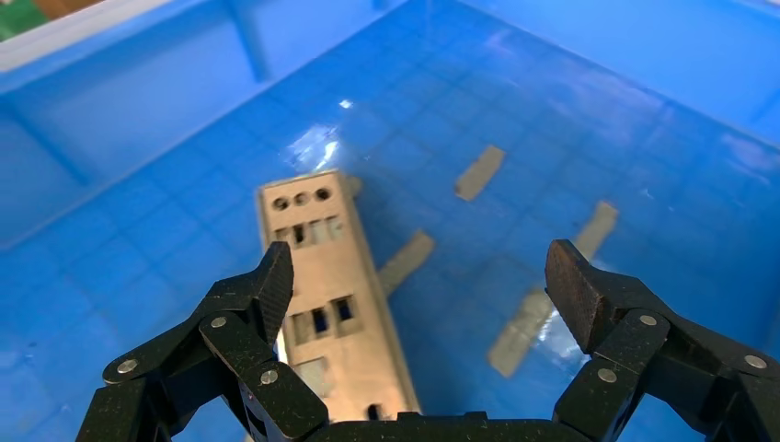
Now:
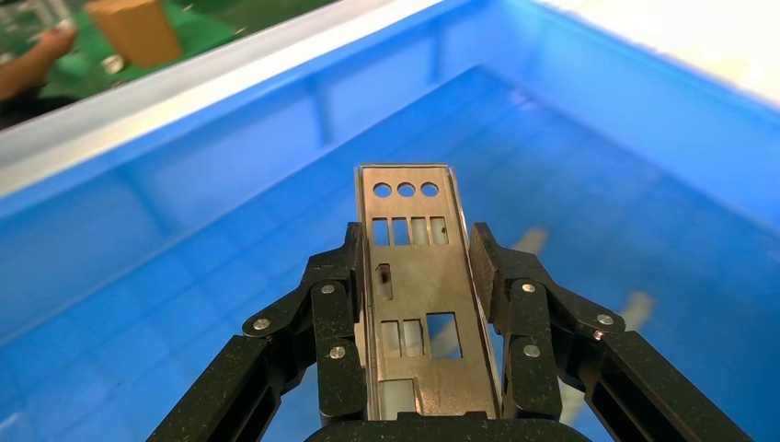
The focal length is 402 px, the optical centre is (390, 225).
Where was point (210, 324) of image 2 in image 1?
[136, 277]
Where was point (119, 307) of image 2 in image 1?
[33, 269]
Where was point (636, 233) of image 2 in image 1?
[599, 144]
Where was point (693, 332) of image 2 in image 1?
[661, 237]
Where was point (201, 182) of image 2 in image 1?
[114, 125]
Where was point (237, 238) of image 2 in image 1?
[166, 186]
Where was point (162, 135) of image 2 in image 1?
[49, 66]
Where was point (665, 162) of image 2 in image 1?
[627, 69]
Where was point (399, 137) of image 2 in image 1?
[342, 70]
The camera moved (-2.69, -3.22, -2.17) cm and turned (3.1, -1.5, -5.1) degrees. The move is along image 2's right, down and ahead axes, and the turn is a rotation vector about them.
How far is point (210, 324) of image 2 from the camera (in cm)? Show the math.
Same point in image 1: (136, 277)
Lens distortion: small
With the camera's turn undone = (136, 277) rotated by (-3.1, 1.5, 5.1) degrees = (144, 276)
Shift in x = 144 - 210 = -66 px
Pixels from centre = 144 - 390 = -246 px
Depth = (focal length * move right - pixels from centre * move ahead) / shift = (402 * (-2.69) - (-246) * (-2.17)) / (-66) = (-1081.38 - 533.82) / (-66) = -1615.2 / (-66) = 24.5 cm
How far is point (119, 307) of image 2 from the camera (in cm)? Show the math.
Same point in image 1: (33, 269)
Lens distortion: small
With the camera's turn undone = (33, 269) rotated by (-3.1, 1.5, 5.1) degrees = (46, 259)
Shift in x = 46 - 119 = -73 px
Pixels from centre = 46 - 390 = -344 px
Depth = (focal length * move right - pixels from centre * move ahead) / shift = (402 * (-2.69) - (-344) * (-2.17)) / (-73) = (-1081.38 - 746.48) / (-73) = -1827.86 / (-73) = 25.0 cm
